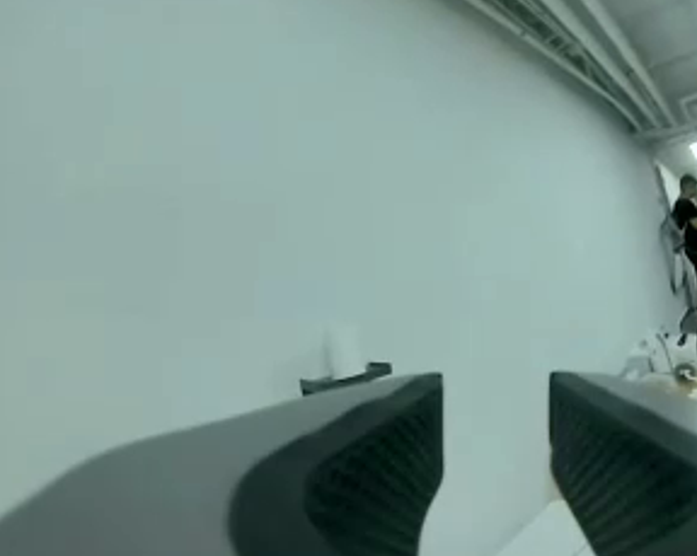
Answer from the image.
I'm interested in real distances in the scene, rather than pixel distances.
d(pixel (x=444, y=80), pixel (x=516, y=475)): 138.1 centimetres
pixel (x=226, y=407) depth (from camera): 69.4 centimetres
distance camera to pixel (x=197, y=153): 71.4 centimetres
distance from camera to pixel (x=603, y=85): 201.6 centimetres
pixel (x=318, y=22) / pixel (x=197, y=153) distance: 52.4 centimetres
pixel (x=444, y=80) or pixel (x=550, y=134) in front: Pixel (x=444, y=80)
